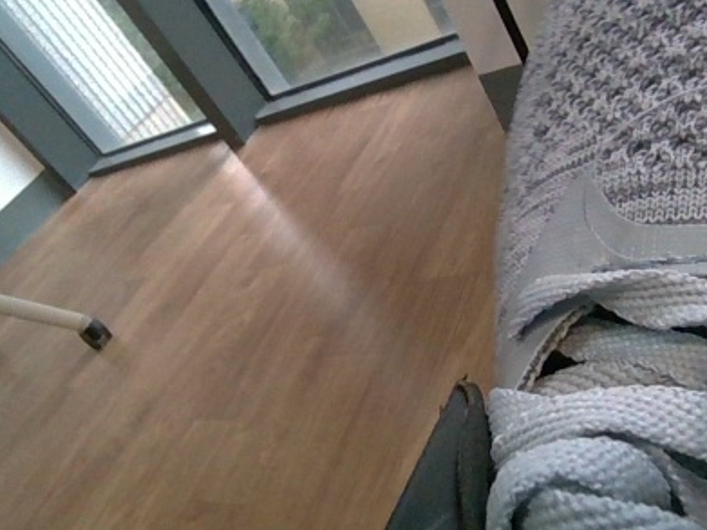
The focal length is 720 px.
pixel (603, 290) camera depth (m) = 0.079
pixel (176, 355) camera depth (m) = 1.326
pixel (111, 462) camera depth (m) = 1.170
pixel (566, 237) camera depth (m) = 0.100
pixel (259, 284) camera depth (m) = 1.367
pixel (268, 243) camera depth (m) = 1.494
